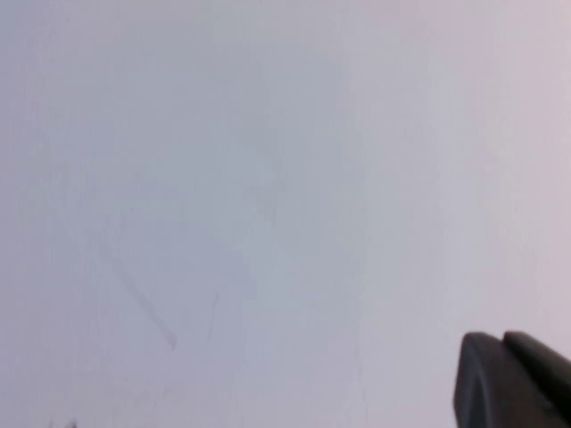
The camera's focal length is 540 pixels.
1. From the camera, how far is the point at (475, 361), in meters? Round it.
Around 0.11 meters.
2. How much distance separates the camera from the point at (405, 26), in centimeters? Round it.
Around 43 centimeters.
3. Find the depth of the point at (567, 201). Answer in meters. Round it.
Around 0.44 meters.
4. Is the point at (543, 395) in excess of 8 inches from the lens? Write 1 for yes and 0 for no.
0
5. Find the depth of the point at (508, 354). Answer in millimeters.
Around 103 millimeters.
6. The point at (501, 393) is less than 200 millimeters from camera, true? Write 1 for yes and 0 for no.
1
